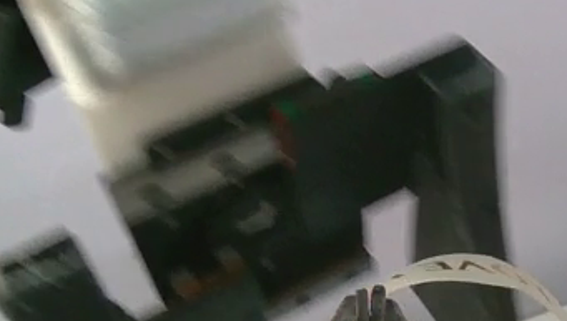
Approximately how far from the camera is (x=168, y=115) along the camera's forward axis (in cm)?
18.2

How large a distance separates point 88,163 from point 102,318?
0.602 meters

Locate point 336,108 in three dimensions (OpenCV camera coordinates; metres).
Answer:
(0.015, -0.013, 0.191)

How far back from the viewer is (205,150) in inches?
7.53

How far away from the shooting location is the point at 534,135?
2.739ft

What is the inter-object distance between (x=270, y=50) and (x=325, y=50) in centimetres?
58.1

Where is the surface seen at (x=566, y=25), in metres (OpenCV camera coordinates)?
(0.321, -0.153, 0.793)

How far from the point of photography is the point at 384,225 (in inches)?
30.41

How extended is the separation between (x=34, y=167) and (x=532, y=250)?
1.952 feet

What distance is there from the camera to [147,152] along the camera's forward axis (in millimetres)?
185

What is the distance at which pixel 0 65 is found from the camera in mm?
256

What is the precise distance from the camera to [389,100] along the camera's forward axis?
198 millimetres

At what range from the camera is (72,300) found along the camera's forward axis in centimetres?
16.8

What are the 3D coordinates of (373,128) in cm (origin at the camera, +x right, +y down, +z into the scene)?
(2.6, -0.9, 20.2)

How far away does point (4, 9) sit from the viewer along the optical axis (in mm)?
249
